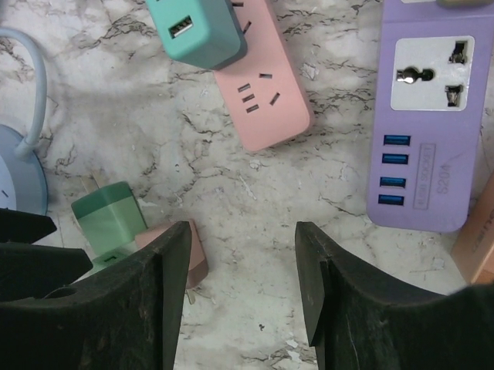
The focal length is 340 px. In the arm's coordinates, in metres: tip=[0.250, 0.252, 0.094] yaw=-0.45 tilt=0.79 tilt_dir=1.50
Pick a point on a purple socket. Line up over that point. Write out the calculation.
Purple socket: pixel (441, 131)
Going straight down, the gripper lands at: (290, 196)
Offset right in the picture: about 0.084 m
Offset up in the picture: about 0.043 m
Picture right, in the arm's axes = (cos(yaw), sin(yaw)) = (cos(-0.45), sin(-0.45)) = (0.900, -0.435)
Picture up, in the arm's axes = (-sin(yaw), cos(yaw)) = (0.435, 0.900)
Move = offset right * picture right + offset up * picture up = 0.084 * (0.900, -0.435) + 0.043 * (0.435, 0.900) = (0.094, 0.002) m
Goal = tip + move = (0.250, 0.252) + (0.094, 0.002) = (0.344, 0.254) m
Distance to move = sqrt(0.094^2 + 0.002^2) = 0.094 m
Already lined up (within 0.02 m)? 0.094 >= 0.02, so no
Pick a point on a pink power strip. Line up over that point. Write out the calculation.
Pink power strip: pixel (262, 92)
Going straight down, the gripper lands at: (290, 196)
Offset right in the picture: about -0.008 m
Offset up in the picture: about 0.065 m
Picture right, in the arm's axes = (cos(yaw), sin(yaw)) = (cos(-0.45), sin(-0.45)) = (0.900, -0.435)
Picture up, in the arm's axes = (-sin(yaw), cos(yaw)) = (0.435, 0.900)
Move = offset right * picture right + offset up * picture up = -0.008 * (0.900, -0.435) + 0.065 * (0.435, 0.900) = (0.021, 0.062) m
Goal = tip + move = (0.250, 0.252) + (0.021, 0.062) = (0.271, 0.314) m
Distance to move = sqrt(0.021^2 + 0.062^2) = 0.065 m
Already lined up (within 0.02 m)? 0.065 >= 0.02, so no
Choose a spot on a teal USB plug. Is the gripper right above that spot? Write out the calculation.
Teal USB plug: pixel (196, 23)
Going straight down, the gripper lands at: (290, 196)
Offset right in the picture: about -0.022 m
Offset up in the picture: about 0.089 m
Picture right, in the arm's axes = (cos(yaw), sin(yaw)) = (cos(-0.45), sin(-0.45)) = (0.900, -0.435)
Picture up, in the arm's axes = (-sin(yaw), cos(yaw)) = (0.435, 0.900)
Move = offset right * picture right + offset up * picture up = -0.022 * (0.900, -0.435) + 0.089 * (0.435, 0.900) = (0.019, 0.090) m
Goal = tip + move = (0.250, 0.252) + (0.019, 0.090) = (0.269, 0.342) m
Distance to move = sqrt(0.019^2 + 0.090^2) = 0.092 m
Lined up (within 0.02 m)? 0.092 >= 0.02, so no
